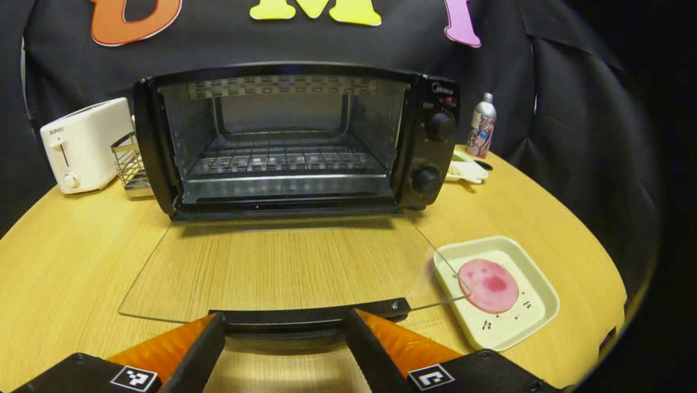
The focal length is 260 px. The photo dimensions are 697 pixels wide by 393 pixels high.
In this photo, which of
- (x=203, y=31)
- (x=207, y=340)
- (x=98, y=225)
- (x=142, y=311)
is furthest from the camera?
(x=203, y=31)

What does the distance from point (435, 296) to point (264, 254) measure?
0.544 ft

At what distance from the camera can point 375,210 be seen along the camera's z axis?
0.945 ft

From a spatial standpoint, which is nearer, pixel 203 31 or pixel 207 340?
pixel 207 340

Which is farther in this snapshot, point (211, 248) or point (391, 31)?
point (391, 31)

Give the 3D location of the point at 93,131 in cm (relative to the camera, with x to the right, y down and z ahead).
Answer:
(-37.4, -12.7, 23.2)

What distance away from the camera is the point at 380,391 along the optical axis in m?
0.08

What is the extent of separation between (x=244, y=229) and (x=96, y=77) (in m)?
0.61

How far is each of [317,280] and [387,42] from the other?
0.64 metres

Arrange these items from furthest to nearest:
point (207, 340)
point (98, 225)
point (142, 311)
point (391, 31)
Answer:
1. point (391, 31)
2. point (98, 225)
3. point (142, 311)
4. point (207, 340)

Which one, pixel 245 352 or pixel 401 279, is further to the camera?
pixel 401 279

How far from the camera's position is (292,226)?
270mm

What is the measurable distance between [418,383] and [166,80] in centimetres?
27.6

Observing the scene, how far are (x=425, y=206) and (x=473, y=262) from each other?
0.343ft

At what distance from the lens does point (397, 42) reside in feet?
1.82

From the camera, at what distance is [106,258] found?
170 millimetres

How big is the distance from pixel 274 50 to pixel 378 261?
0.54 m

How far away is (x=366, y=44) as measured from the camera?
0.54 meters

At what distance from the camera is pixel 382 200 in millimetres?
289

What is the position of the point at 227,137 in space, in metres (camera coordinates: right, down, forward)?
(-0.197, -0.116, 0.382)

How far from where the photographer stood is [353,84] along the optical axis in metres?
0.22

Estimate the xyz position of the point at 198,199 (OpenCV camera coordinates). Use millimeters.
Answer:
(-158, 2, 239)

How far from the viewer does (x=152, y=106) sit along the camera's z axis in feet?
0.55
